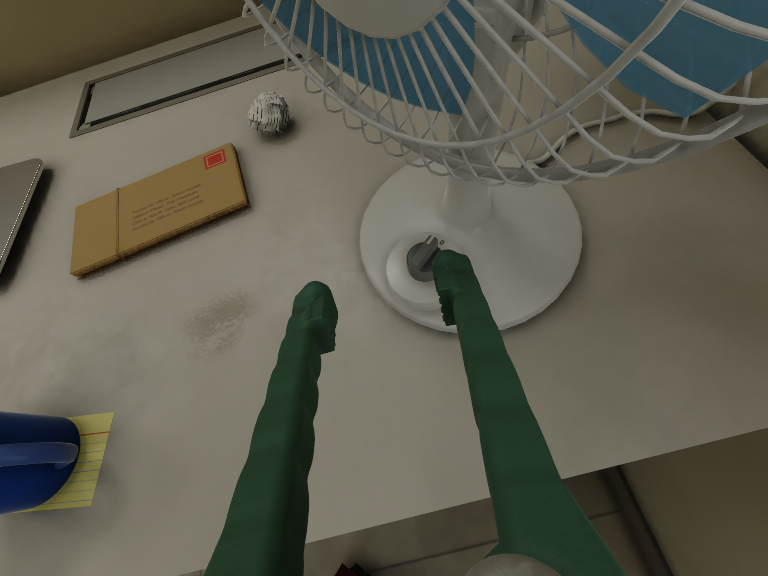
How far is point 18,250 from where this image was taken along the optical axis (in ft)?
1.428

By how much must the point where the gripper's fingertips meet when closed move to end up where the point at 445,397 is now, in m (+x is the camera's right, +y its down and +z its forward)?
(0.051, 0.090, 0.099)

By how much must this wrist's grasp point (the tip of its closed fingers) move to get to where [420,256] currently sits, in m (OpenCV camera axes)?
(0.029, -0.025, 0.086)

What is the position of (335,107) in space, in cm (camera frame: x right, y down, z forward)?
(-6.6, -24.7, 45.0)

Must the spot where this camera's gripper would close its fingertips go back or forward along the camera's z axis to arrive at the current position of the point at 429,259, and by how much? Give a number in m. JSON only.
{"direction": "forward", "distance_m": 0.096}

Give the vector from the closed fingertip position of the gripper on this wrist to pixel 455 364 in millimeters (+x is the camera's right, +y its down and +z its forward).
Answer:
(61, 65, 108)

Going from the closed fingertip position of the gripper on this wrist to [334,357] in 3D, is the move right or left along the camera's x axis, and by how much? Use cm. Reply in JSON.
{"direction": "left", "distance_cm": 4.5}

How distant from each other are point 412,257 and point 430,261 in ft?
0.057

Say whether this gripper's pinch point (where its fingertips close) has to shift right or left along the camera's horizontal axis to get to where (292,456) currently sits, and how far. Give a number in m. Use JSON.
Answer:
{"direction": "left", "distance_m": 0.022}

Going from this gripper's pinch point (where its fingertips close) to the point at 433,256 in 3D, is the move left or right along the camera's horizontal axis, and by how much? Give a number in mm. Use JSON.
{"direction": "right", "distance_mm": 41}

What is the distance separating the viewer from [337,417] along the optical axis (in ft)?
0.917

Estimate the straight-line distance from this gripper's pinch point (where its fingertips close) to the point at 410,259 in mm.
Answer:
104

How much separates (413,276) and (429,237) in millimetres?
35

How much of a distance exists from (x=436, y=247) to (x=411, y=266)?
27 mm

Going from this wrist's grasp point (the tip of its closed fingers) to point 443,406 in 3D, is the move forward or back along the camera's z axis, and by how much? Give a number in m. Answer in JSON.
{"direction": "forward", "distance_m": 0.096}

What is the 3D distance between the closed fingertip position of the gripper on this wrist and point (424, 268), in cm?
10.0

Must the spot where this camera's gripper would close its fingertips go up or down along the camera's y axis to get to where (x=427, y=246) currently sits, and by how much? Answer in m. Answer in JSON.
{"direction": "up", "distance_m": 0.034}

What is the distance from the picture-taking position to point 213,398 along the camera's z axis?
30.5 cm

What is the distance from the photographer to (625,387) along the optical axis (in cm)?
25.4

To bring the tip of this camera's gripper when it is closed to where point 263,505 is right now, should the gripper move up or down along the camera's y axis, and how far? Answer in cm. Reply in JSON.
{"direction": "down", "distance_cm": 4.3}
